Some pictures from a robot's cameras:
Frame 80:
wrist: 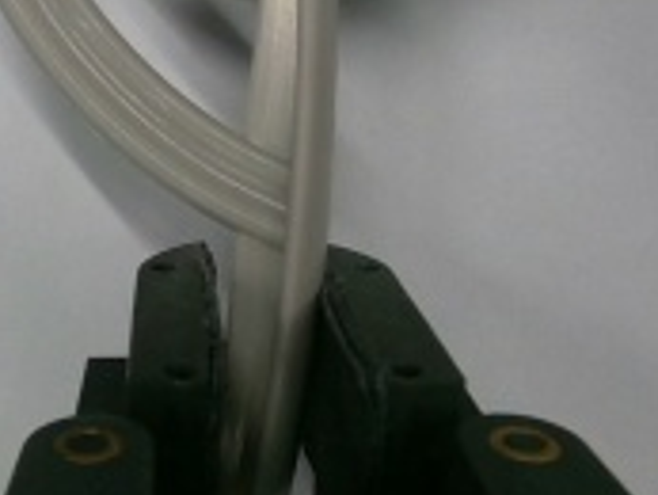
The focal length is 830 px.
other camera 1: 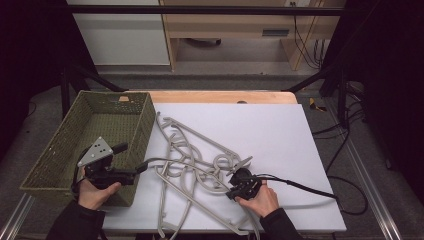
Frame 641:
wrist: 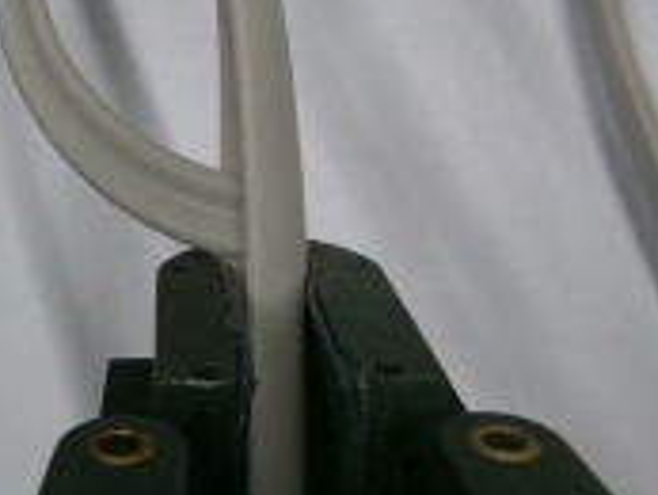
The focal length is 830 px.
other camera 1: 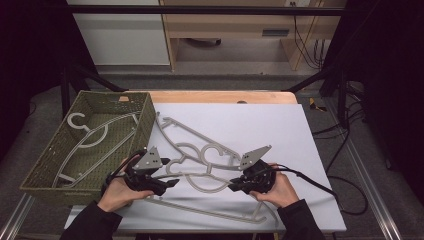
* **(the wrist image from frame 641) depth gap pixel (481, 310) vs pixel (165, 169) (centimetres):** 10
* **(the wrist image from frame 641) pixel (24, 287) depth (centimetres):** 20
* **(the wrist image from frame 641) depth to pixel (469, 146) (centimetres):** 22
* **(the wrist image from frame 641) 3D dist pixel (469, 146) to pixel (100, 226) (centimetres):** 10
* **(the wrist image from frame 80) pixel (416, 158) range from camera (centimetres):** 12
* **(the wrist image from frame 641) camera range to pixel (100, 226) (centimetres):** 21
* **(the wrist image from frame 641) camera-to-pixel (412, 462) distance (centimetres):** 8
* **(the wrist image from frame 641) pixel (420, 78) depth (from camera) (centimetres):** 23
